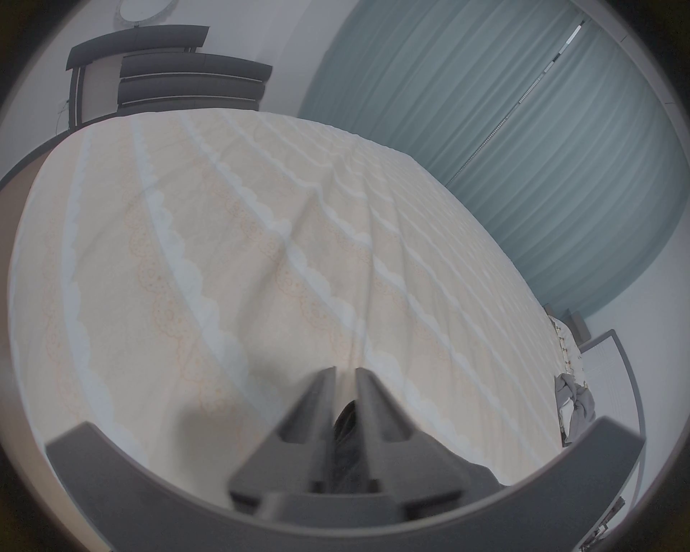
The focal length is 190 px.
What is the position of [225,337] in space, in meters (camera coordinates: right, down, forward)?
(-0.062, 0.032, 0.086)

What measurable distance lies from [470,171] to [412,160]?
20.41 inches

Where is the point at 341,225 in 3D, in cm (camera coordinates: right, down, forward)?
(-0.1, -5.3, 19.0)

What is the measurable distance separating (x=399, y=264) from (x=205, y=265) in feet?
0.590

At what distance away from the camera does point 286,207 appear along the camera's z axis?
165mm

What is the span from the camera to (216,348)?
8.0 centimetres

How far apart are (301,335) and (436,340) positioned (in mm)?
132

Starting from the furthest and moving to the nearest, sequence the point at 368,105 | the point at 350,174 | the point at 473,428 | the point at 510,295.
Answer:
the point at 368,105 → the point at 510,295 → the point at 350,174 → the point at 473,428

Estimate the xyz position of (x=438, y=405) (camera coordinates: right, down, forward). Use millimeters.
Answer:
(78, 106, 124)

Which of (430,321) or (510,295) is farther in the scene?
(510,295)

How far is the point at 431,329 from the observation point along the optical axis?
171 mm

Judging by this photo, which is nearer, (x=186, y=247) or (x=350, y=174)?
(x=186, y=247)

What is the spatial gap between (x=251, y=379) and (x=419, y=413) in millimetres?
117

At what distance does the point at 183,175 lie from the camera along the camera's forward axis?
0.126 m

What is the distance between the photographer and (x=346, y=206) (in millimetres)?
217

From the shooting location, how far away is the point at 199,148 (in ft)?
0.511

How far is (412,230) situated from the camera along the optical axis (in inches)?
10.92

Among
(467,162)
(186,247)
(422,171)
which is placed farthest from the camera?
(467,162)

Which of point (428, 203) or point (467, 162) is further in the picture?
point (467, 162)

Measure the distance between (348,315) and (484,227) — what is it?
1530mm

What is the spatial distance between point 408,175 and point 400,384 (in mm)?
651

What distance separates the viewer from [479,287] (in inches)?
12.04

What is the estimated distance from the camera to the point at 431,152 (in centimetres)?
114.7
